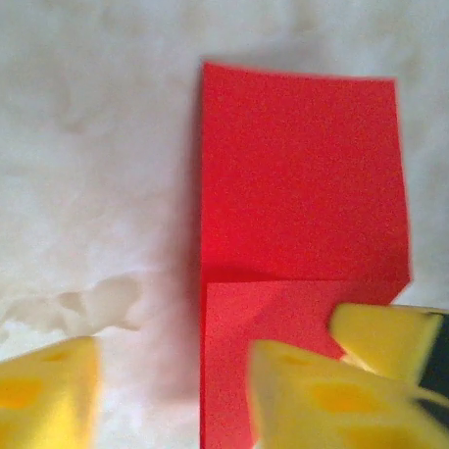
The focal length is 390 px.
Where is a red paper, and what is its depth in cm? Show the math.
Pixel: (303, 225)
Edge pixels: (201, 256), (408, 256)
Size in pixels = 408 − 201 = 207 px
Physical size ≈ 9.8 cm
Depth = focal length × physical size ÷ size in pixels = 390 × 9.8 ÷ 207 = 18.5 cm
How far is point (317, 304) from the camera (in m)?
0.174
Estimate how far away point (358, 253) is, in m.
0.182
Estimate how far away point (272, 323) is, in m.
0.171
